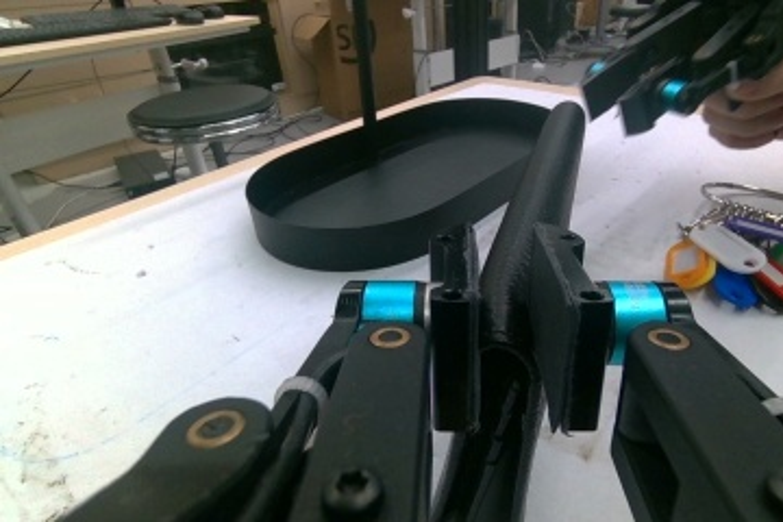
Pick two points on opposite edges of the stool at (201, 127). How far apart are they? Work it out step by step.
Real size ≈ 26.1 cm
Opposite edges: (154, 143), (274, 103)
Size in pixels = √((274 − 154)² + (143 − 103)²) = 126 px
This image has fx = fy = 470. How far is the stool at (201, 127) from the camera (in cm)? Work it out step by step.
Depth = focal length × real size / size in pixels = 470 × 26.1 / 126 = 97.4 cm
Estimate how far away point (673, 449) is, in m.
0.059
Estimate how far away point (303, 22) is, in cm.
250.3
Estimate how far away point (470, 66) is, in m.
1.418
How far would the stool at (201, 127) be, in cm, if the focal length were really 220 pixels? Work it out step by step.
Depth = focal length × real size / size in pixels = 220 × 26.1 / 126 = 45.6 cm
